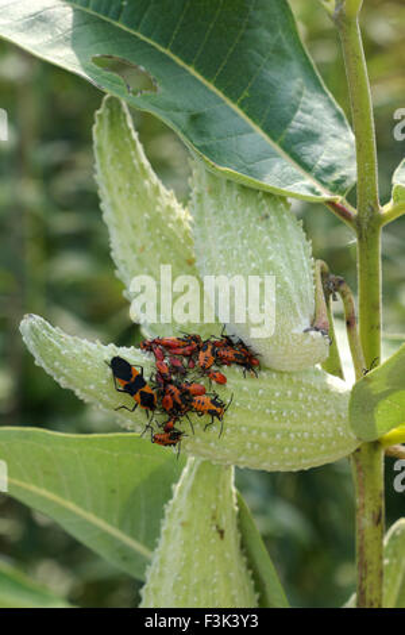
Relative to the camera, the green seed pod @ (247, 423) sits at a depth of 27.7 cm.
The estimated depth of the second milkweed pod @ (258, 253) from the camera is 28.3 cm.
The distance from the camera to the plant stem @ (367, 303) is 29.8 cm.
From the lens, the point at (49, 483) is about 36.6 cm away.
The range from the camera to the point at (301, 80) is 32.4 cm.
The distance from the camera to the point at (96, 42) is 30.7 cm.
